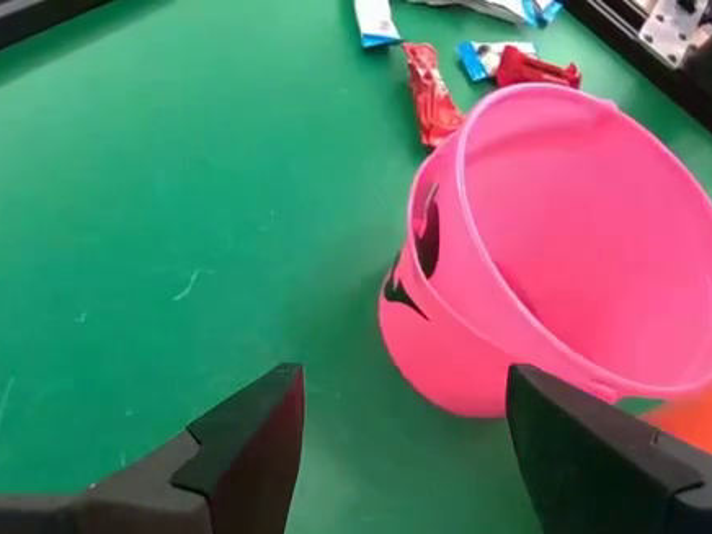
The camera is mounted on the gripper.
I need to center on the pink bucket at x=574, y=263. Shift left or right?
=> right
